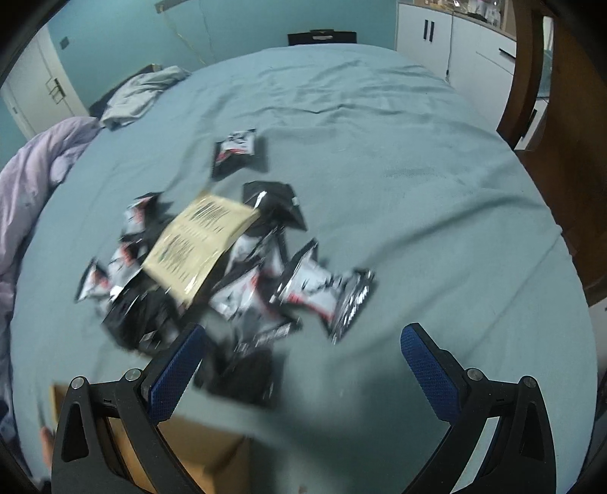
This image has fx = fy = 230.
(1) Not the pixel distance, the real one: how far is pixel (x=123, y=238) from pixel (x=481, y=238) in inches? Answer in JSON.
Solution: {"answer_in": 15.4}
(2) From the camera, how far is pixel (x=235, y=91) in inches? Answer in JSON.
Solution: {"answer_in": 14.4}
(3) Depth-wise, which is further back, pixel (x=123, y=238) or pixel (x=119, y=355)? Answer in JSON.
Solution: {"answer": "pixel (x=123, y=238)"}
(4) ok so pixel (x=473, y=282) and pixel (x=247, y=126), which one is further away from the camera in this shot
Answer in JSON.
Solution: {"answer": "pixel (x=247, y=126)"}
